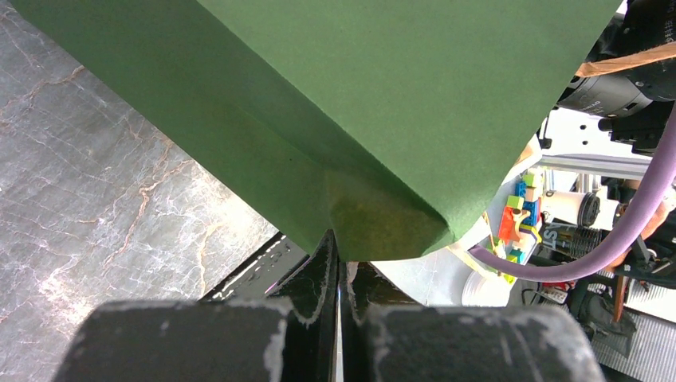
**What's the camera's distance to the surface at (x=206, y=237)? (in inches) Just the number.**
12.2

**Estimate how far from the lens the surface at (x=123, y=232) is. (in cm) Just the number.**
26.3

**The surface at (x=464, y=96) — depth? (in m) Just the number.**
0.104

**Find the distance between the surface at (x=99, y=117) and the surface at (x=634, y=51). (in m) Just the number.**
0.321

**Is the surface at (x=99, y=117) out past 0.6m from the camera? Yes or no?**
no

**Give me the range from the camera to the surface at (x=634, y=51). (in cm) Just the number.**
16.3

